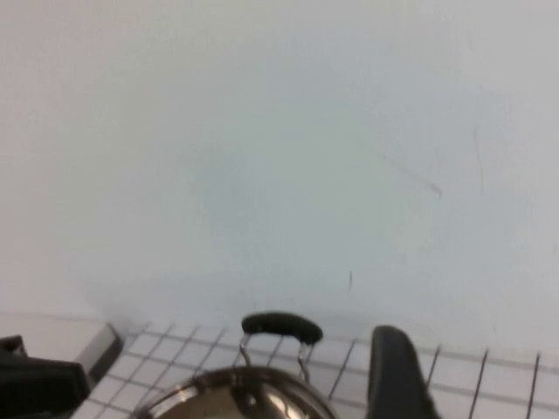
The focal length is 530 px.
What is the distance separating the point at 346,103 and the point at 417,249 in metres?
0.167

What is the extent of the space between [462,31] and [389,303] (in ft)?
0.996

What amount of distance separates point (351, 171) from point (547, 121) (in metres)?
0.171

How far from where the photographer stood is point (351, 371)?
0.609 m

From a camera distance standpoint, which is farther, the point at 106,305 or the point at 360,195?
the point at 106,305

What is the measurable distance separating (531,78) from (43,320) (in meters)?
0.842

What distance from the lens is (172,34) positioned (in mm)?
501

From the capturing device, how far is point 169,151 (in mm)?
593

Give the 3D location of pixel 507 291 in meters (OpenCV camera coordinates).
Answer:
(0.223, 0.068, 0.517)

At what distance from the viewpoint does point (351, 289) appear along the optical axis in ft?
1.978

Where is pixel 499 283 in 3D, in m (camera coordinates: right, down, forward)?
(0.214, 0.060, 0.515)

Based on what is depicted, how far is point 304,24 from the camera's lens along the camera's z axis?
44.2cm

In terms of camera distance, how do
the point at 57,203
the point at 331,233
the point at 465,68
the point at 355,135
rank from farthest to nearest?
the point at 57,203 → the point at 331,233 → the point at 355,135 → the point at 465,68

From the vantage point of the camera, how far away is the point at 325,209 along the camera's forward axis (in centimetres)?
55.2

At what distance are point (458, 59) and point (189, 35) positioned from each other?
24.1 centimetres

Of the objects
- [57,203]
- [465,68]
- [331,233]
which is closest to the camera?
[465,68]

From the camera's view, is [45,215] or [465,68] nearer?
[465,68]

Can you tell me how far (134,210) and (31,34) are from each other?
0.230m

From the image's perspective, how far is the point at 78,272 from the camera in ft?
2.680

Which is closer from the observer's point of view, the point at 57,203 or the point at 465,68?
the point at 465,68

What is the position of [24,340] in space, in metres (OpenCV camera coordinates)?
(-0.419, 0.198, 0.887)

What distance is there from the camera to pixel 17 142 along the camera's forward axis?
27.21 inches

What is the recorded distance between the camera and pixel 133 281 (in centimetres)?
77.3
